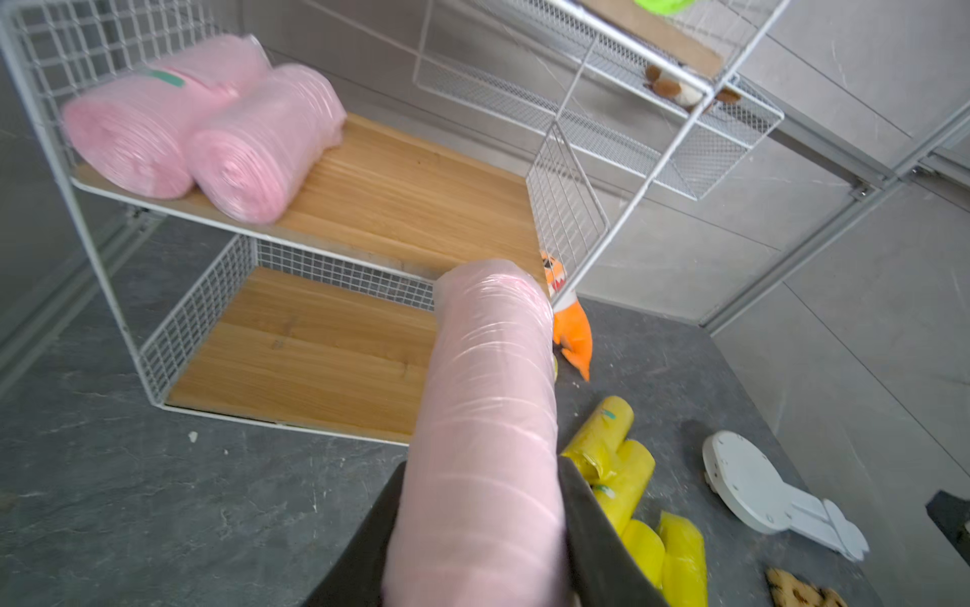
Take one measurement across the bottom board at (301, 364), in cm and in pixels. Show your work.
Physical span ≈ 18.6 cm
Edges: (288, 424), (320, 283)
Apparent span = √((320 - 288)² + (424 - 283)²) = 145 px
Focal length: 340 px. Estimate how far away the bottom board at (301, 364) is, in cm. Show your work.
Distance from the camera = focal length · physical span / apparent span = 340 · 18.6 / 145 = 43.6 cm
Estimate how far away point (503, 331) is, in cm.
10.6
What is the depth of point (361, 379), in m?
0.417
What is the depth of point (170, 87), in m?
0.184
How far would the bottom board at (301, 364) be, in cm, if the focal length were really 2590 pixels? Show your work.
Distance from the camera = focal length · physical span / apparent span = 2590 · 18.6 / 145 = 332.2 cm
